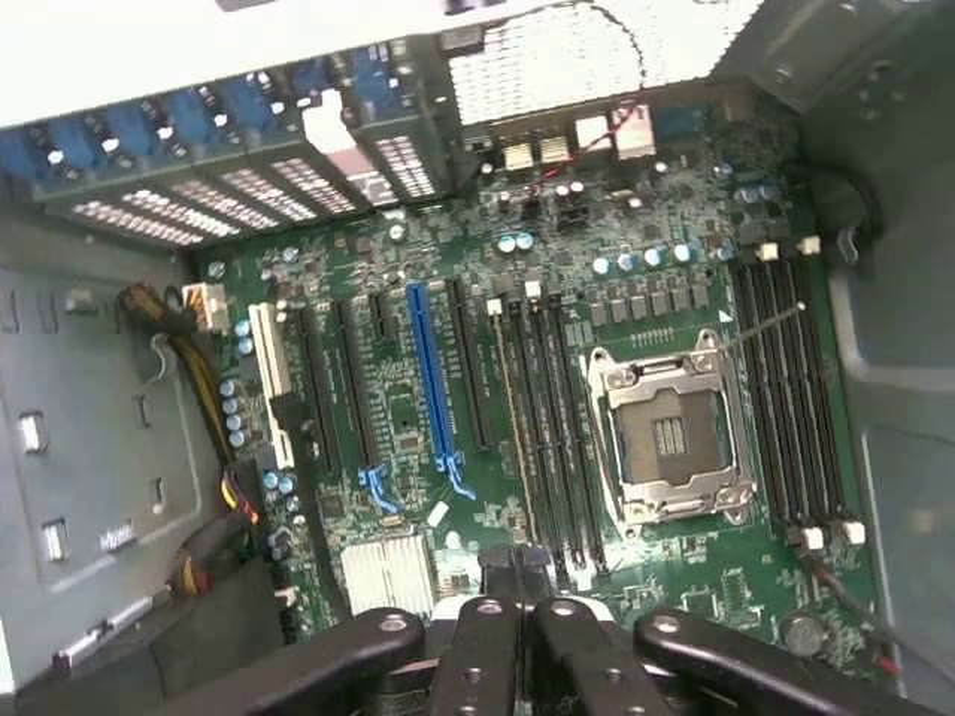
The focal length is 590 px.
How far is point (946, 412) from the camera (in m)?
0.235
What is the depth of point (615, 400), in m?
0.301
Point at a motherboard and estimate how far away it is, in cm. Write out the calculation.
Position in the image: (578, 361)
Endpoints: (259, 465), (838, 376)
Apparent size = √((838 - 259)² + (465 - 376)²) = 586 px
Real size ≈ 30.6 cm
Distance = focal length · real size / apparent size = 590 · 30.6 / 586 = 30.8 cm
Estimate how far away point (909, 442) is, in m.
0.260
